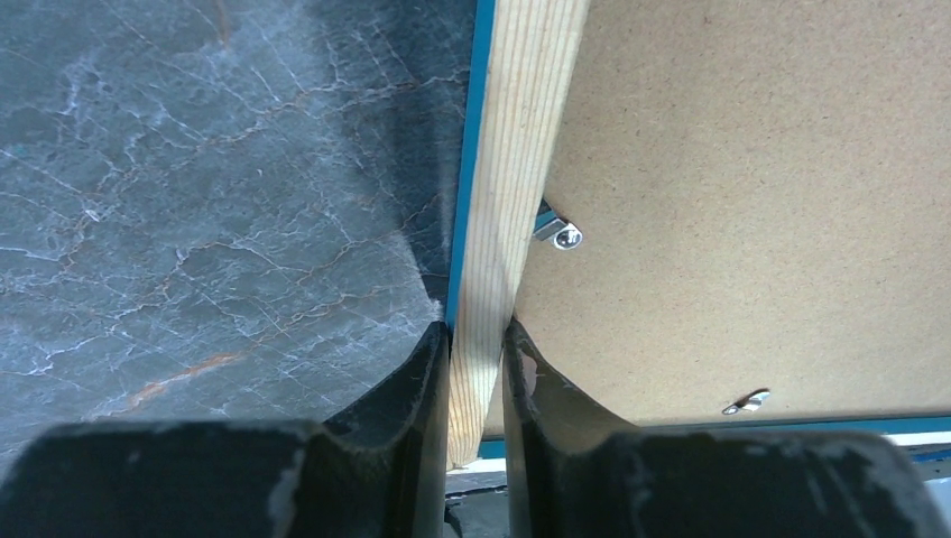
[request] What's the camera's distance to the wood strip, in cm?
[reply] It's roughly 8.9 centimeters from the lens.
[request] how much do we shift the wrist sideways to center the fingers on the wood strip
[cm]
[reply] 1.2 centimeters to the right, roughly.
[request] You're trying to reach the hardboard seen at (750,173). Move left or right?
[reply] Hmm, right.
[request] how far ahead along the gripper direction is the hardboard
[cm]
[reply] Approximately 1.6 centimeters.
